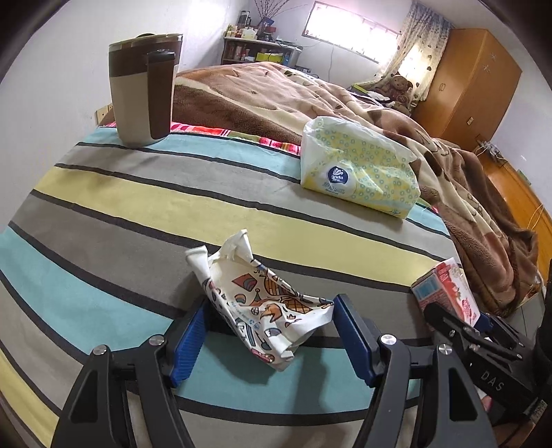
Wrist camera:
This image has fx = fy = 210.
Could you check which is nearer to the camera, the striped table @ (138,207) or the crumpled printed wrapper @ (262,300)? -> Pretty sure it's the crumpled printed wrapper.
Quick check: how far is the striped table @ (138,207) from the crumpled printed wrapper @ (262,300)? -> approx 4.9 inches
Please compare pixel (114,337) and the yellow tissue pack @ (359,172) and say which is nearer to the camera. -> Closer: pixel (114,337)
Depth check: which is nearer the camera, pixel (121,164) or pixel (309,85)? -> Pixel (121,164), I think.
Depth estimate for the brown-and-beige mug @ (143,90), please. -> It's about 5.0 inches away.
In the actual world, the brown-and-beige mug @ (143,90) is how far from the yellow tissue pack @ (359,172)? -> Around 8.9 inches, point to point.
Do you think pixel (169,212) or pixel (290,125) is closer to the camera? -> The closer one is pixel (169,212).
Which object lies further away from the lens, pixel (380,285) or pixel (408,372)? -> Pixel (380,285) is deeper.
